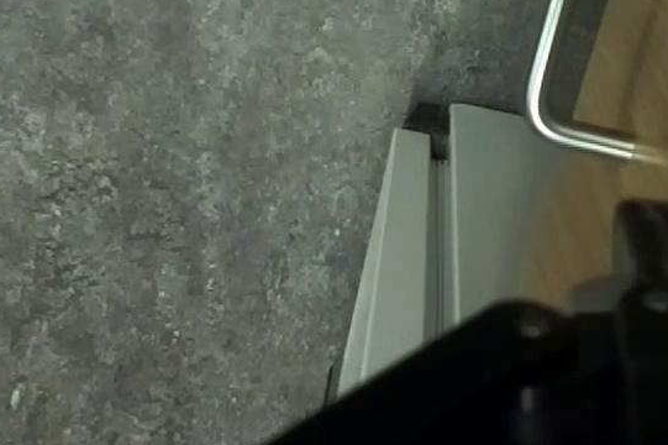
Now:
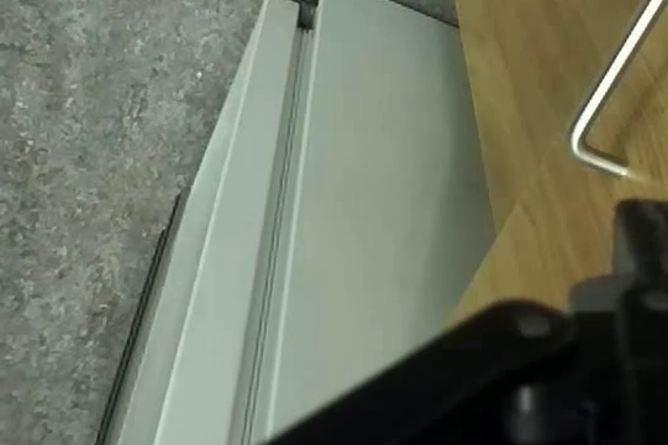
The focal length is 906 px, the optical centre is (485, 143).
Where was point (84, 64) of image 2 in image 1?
[220, 241]
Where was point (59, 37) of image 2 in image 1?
[192, 217]
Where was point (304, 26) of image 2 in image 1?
[438, 157]
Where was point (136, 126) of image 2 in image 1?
[280, 299]
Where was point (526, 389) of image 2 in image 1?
on the gripper
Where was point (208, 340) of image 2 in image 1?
out of view
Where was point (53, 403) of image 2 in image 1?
out of view
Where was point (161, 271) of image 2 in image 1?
out of view
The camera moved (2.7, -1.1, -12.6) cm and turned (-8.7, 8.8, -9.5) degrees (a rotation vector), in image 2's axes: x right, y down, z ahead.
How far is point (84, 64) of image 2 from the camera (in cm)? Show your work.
In image 1: (220, 241)
Lens distortion: small
With the camera's turn undone = (220, 241) rotated by (8.7, -8.8, 9.5) degrees = (59, 45)
Disparity in x = 59 - 84 = -25 px
Pixels from centre = 59 - 485 = -426 px
Depth = (focal length · move right - pixels from centre · move ahead) / disparity = (906 · 2.7 - (-426) · (-12.6)) / (-25) = (2446.2 - 5367.6) / (-25) = -2921.4 / (-25) = 116.9 cm
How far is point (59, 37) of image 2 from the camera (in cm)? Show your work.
In image 1: (192, 217)
Lens distortion: small
With the camera's turn undone = (192, 217) rotated by (8.7, -8.8, 9.5) degrees = (31, 15)
Disparity in x = 31 - 59 = -28 px
Pixels from centre = 31 - 485 = -454 px
Depth = (focal length · move right - pixels from centre · move ahead) / disparity = (906 · 2.7 - (-454) · (-12.6)) / (-28) = (2446.2 - 5720.4) / (-28) = -3274.2 / (-28) = 116.9 cm
